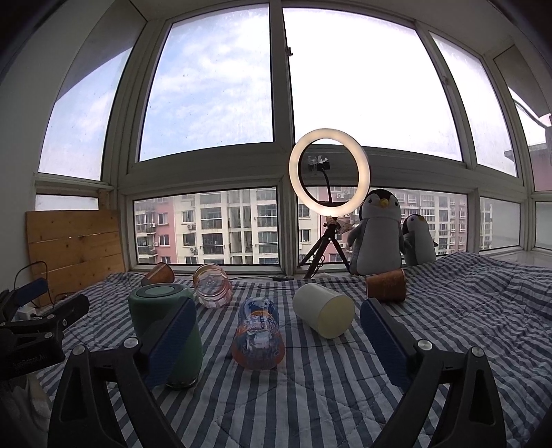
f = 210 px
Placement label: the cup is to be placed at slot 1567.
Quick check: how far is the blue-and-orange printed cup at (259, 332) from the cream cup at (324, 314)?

11.0 centimeters

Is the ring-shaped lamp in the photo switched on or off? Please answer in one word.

On

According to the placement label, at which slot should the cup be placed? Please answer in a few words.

Slot 1567

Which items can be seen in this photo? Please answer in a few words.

Cups, penguin toys, ring light, tripod, striped fabric, windows

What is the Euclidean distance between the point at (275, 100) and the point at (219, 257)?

64.2 centimeters

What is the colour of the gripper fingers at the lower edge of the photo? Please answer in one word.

Black

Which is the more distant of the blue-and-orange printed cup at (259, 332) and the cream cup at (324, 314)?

The cream cup

